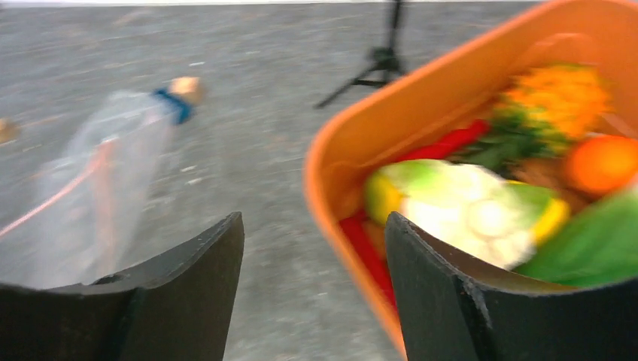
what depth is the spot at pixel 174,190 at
45.5 centimetres
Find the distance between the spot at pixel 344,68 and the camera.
52.5 centimetres
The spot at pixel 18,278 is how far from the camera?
41.8 centimetres
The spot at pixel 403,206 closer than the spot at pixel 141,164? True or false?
True
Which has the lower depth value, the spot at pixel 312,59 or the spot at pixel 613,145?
The spot at pixel 613,145
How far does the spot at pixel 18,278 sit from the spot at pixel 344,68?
54.0 centimetres
